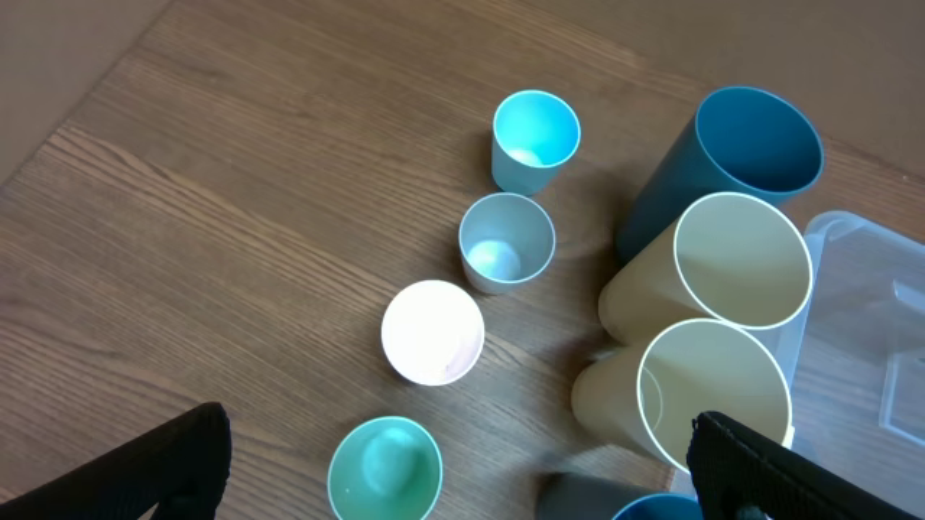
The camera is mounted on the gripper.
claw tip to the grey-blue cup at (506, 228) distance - 34.2 centimeters.
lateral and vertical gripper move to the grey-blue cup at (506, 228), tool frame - 3.8 centimeters right and 9.0 centimeters down.
